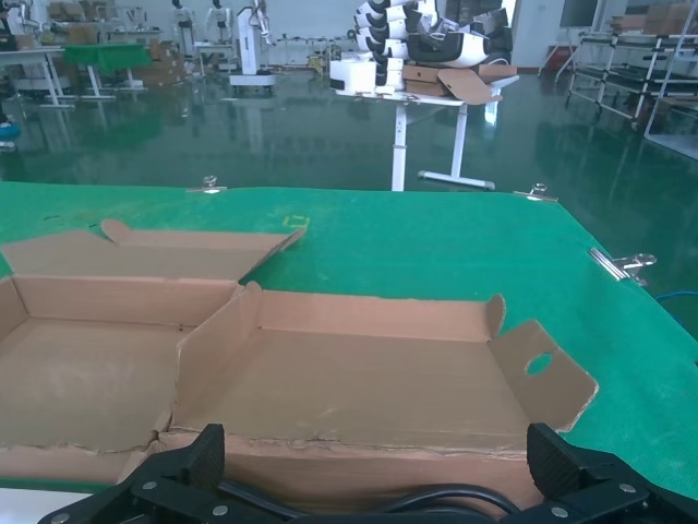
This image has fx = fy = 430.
<question>The surface at (509, 117) or the surface at (640, 377), which one's closer?</question>
<answer>The surface at (640, 377)</answer>
<question>The surface at (401, 499) or the surface at (309, 117), which one's closer?</question>
<answer>The surface at (401, 499)</answer>
<question>The surface at (69, 19) or the surface at (144, 440), which one's closer?</question>
<answer>The surface at (144, 440)</answer>
<question>Tell me how far into the scene the surface at (683, 235) sits, measured from the camera.</question>
<answer>2.22 m</answer>
<question>Work out how far the surface at (683, 235) is from the surface at (309, 117).</question>
<answer>3.24 m</answer>
<question>How far is the surface at (640, 377) to the surface at (144, 440)?</question>
<answer>0.42 m</answer>
<question>Determine the distance from the surface at (69, 19) to the surface at (509, 117).</question>
<answer>4.77 m</answer>
